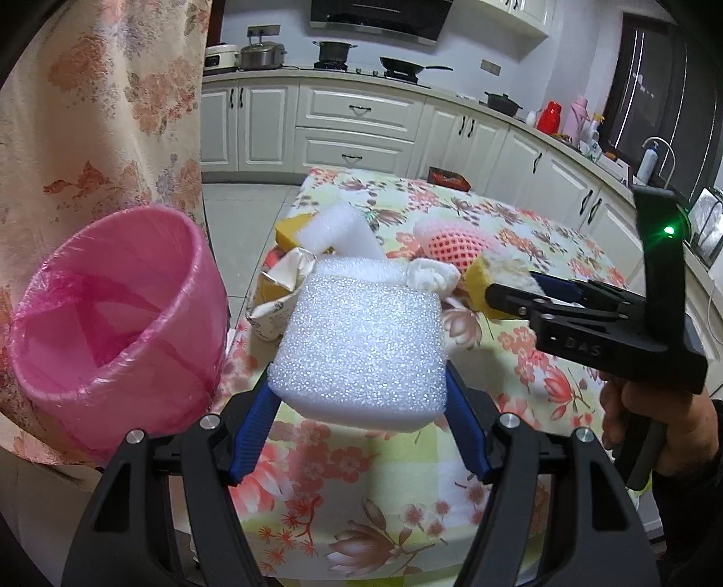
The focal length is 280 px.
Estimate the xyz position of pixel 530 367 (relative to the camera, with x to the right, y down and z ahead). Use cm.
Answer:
(18.8, 7.7, 25.9)

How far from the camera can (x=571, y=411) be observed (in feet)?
0.735

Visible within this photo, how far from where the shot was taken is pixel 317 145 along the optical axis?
152.0 centimetres

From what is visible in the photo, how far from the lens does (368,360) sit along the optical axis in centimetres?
10.8

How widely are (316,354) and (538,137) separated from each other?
168.6 cm

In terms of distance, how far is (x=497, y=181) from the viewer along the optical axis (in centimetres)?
157.5

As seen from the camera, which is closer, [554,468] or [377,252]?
[554,468]

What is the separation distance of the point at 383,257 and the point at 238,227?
1299 mm

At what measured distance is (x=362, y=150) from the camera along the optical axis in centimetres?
155.1

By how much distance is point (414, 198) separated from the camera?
48.2 centimetres

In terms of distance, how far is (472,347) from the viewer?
0.269 meters

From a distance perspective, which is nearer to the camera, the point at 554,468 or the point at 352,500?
the point at 554,468

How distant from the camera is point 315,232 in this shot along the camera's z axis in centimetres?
25.6

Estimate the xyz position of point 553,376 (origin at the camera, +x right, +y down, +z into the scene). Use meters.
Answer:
(0.222, 0.091, 0.253)

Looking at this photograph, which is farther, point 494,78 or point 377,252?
point 494,78

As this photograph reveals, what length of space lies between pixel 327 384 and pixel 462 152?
6.091 feet

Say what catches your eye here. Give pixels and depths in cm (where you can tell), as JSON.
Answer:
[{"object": "chunky white foam block", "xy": [362, 343], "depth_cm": 11.1}, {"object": "yellow sponge", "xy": [481, 280], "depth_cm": 20.4}, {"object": "pink bin", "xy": [118, 325]}, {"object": "flowered tablecloth", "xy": [362, 497], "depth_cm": 16.2}]

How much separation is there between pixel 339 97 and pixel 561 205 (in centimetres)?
131.6
